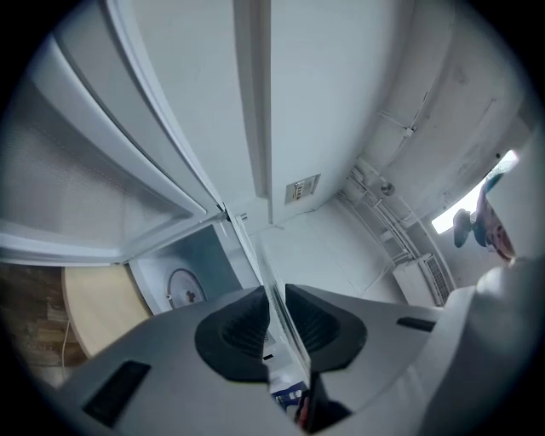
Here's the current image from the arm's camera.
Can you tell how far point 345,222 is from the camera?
That's 2.201 m.
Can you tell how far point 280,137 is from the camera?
That's 0.924 m.
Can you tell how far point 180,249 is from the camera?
That's 0.344 m.
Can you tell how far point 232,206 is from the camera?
That's 1.498 m.
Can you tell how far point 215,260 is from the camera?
That's 0.425 m.
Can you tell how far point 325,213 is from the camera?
That's 2.294 m.
